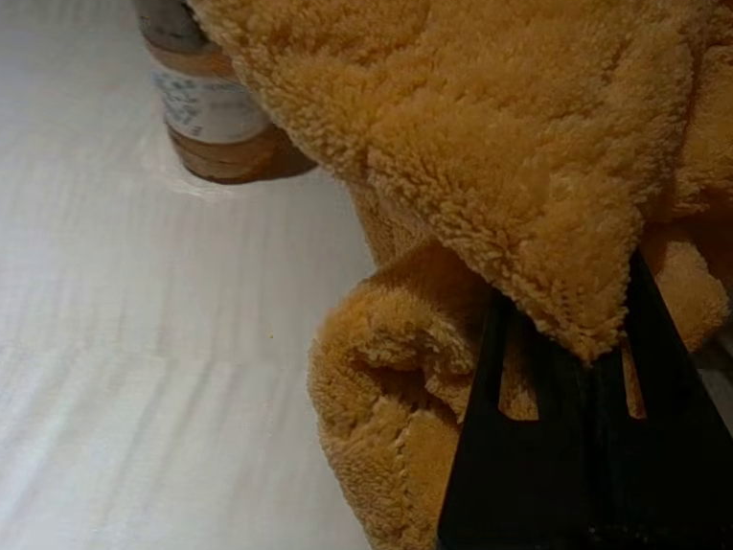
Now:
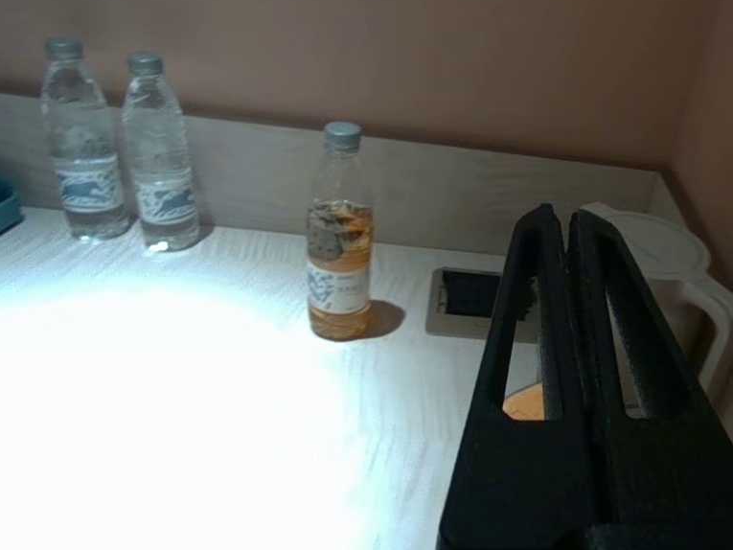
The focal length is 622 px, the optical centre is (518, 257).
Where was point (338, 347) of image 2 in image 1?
[226, 195]
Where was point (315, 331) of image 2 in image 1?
[185, 165]
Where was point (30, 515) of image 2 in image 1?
out of view
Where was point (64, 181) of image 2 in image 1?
out of view
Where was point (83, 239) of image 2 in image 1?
out of view
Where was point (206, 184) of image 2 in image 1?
out of view
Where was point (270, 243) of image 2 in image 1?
out of view
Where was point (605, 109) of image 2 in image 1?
out of view
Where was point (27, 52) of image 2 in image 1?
out of view
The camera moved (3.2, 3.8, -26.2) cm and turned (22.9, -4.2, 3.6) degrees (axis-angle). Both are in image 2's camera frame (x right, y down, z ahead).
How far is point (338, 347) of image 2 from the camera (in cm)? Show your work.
In image 1: (226, 195)
Lens distortion: small
Corrected for the turn = (226, 195) rotated by (-22.9, 4.2, -3.6) degrees = (273, 465)
Shift in y = 465 - 347 = 118 px
Pixels from centre = 465 - 257 = 208 px
Depth = (focal length * move down - pixels from centre * move ahead) / shift = (622 * 3.8 - 208 * (-26.2)) / 118 = (2363.6 - (-5449.6)) / 118 = 7813.2 / 118 = 66.2 cm
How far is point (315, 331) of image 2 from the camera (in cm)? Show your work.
In image 1: (185, 165)
Lens distortion: small
Corrected for the turn = (185, 165) rotated by (-22.9, 4.2, -3.6) degrees = (236, 436)
Shift in y = 436 - 331 = 105 px
Pixels from centre = 436 - 257 = 179 px
Depth = (focal length * move down - pixels from centre * move ahead) / shift = (622 * 3.8 - 179 * (-26.2)) / 105 = (2363.6 - (-4689.8)) / 105 = 7053.4 / 105 = 67.2 cm
